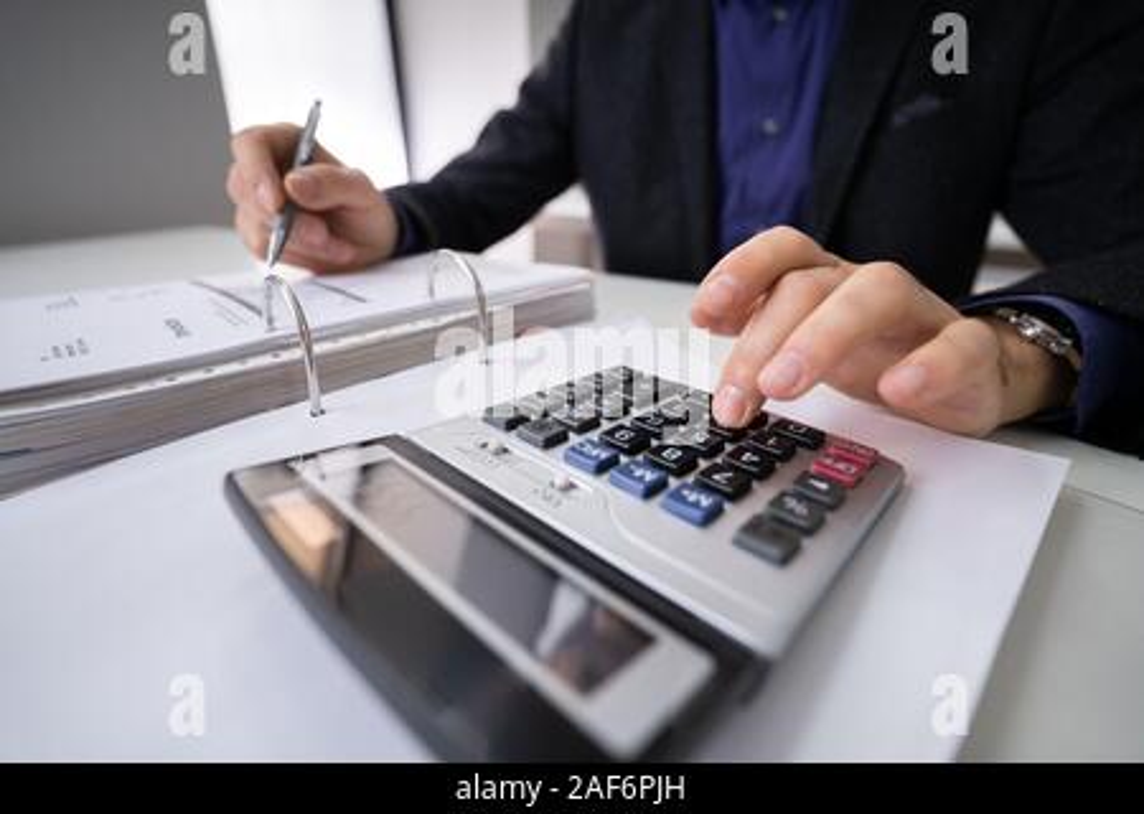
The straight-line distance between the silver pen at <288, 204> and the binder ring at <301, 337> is 18.9cm.
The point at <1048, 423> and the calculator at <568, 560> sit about 21.1cm from each other.
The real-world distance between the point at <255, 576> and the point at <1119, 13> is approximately 53.2cm.
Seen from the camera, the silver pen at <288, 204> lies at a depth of 41.5cm.
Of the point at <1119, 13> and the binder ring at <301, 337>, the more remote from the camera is the point at <1119, 13>.
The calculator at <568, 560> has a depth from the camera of 17.9cm.
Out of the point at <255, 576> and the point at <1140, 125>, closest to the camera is the point at <255, 576>.
